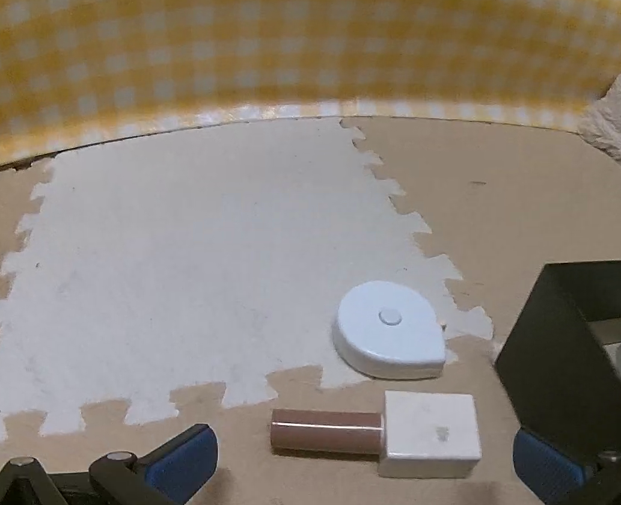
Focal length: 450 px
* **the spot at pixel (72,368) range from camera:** 201 millimeters.
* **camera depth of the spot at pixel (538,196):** 352 millimeters.
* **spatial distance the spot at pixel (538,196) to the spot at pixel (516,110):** 178 millimeters.
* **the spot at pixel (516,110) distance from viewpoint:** 474 millimeters.
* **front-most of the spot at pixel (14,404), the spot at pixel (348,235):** The spot at pixel (14,404).
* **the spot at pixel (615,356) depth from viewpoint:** 212 millimeters.
